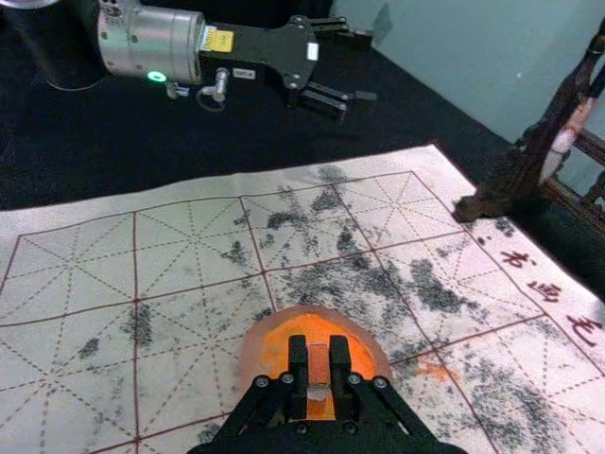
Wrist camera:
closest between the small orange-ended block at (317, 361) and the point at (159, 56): the small orange-ended block at (317, 361)
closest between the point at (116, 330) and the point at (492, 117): the point at (116, 330)
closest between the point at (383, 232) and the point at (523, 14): the point at (383, 232)
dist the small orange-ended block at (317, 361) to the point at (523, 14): 0.484 meters
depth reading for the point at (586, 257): 0.328 meters
